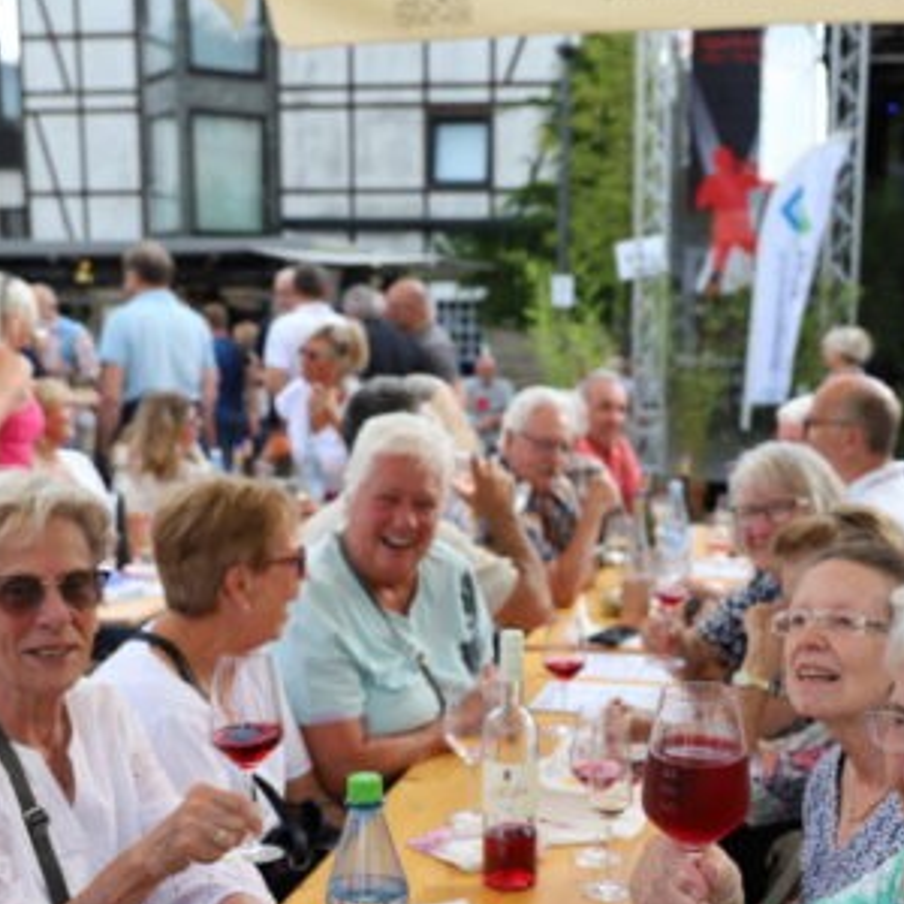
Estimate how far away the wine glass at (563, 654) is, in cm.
424.2
